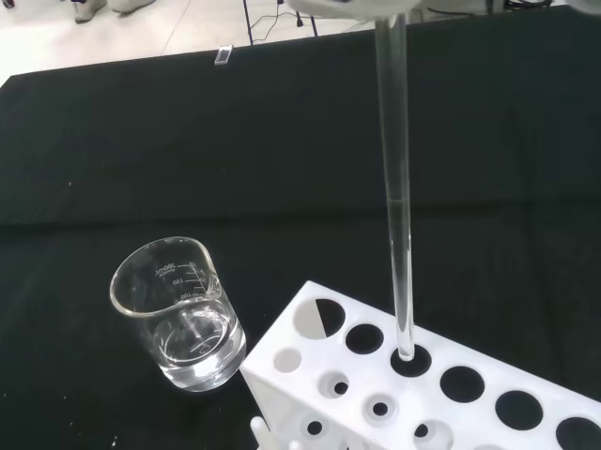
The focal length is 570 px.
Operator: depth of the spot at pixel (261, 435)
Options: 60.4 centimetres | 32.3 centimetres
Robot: 32.3 centimetres
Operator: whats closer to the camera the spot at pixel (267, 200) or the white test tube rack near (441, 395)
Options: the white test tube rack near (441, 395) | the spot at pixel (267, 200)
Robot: the white test tube rack near (441, 395)
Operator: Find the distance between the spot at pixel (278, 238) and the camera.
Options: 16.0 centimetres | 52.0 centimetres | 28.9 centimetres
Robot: 52.0 centimetres
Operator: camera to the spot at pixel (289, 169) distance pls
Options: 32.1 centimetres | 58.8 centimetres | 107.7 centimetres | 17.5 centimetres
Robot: 58.8 centimetres
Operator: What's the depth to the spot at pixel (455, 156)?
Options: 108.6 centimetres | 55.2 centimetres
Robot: 55.2 centimetres
